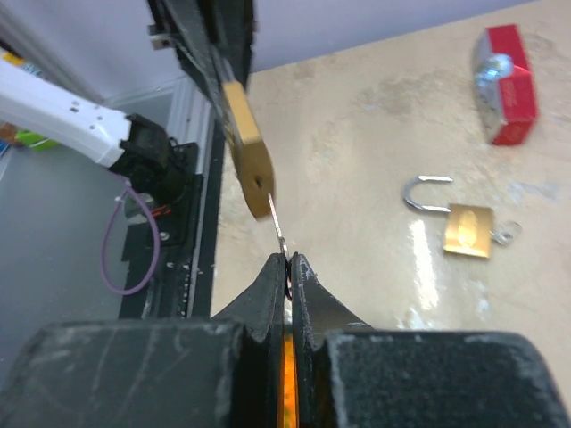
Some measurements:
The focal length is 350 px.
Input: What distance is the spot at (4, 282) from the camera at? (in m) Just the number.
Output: 0.621
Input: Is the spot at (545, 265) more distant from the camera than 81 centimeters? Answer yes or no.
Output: no
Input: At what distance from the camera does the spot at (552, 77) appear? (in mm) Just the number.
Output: 498
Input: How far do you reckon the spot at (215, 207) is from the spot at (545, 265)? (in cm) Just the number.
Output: 45.6
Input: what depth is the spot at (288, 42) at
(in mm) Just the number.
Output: 664
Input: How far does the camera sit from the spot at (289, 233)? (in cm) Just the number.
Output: 50.9
